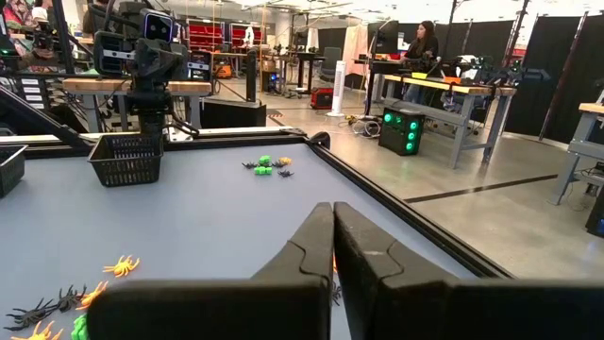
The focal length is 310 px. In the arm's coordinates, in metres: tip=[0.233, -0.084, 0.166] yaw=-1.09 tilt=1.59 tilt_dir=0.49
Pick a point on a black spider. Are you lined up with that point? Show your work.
Black spider: pixel (34, 315)
Going straight down, the gripper lands: below the picture
Offset right in the picture ≈ -0.234 m
Offset up in the picture ≈ 0.113 m
Picture right, in the arm's axes = (cos(yaw), sin(yaw)) = (cos(-1.09), sin(-1.09)) = (0.462, -0.887)
Picture up, in the arm's axes = (-sin(yaw), cos(yaw)) = (0.887, 0.462)
Move = offset right · picture right + offset up · picture up = -0.234 · (0.462, -0.887) + 0.113 · (0.887, 0.462) = (-0.008, 0.260) m
New position = tip + move = (0.233, -0.084) + (-0.008, 0.260) = (0.225, 0.176) m
Length of the move = √((-0.008)² + 0.260²) = 0.260 m
Lined up (within 0.02 m)? 0.260 ≥ 0.02, so no
